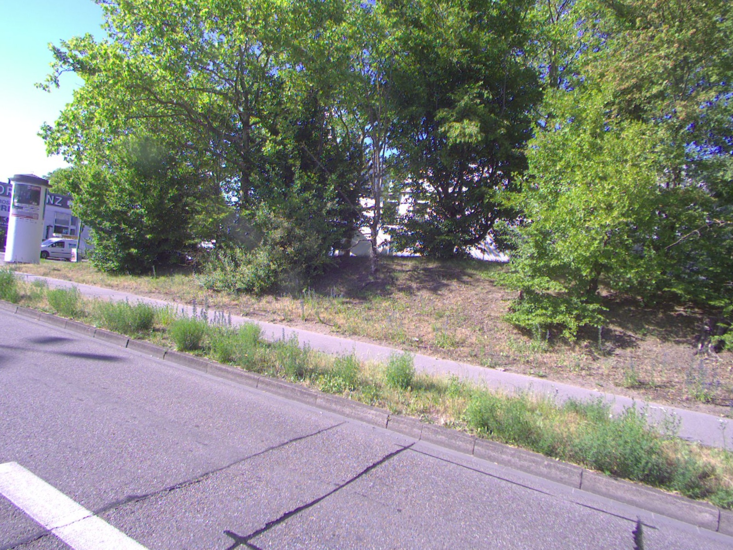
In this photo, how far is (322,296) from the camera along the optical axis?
13180 millimetres

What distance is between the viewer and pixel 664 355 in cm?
912

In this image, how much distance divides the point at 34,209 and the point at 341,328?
1809 cm

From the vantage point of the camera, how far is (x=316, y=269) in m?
15.1

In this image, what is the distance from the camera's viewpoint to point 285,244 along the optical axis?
47.3 feet

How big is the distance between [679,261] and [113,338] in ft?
40.0

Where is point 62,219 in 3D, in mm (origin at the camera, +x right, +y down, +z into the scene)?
(-35915, -6306, 51679)

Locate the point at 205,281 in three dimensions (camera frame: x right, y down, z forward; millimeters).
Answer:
(-5272, 202, 14506)

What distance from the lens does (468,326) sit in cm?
1093

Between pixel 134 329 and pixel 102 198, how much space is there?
11.0m

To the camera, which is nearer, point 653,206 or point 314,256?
point 653,206

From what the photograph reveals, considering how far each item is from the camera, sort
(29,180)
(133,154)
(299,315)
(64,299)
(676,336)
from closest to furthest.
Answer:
(64,299) < (676,336) < (299,315) < (133,154) < (29,180)

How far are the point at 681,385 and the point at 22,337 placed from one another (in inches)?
445

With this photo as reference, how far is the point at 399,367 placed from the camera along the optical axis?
6.26 meters

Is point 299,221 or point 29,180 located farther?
point 29,180

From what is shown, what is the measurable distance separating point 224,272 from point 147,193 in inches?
177

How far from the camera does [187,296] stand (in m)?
13.4

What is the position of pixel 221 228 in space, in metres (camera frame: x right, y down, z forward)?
(-5.20, -1.59, 15.98)

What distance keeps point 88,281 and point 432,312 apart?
40.6ft

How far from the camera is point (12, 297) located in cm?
1001

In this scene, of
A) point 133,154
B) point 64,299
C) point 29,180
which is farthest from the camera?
point 29,180

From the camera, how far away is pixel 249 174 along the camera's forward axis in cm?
1697

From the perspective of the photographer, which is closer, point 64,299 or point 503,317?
point 64,299
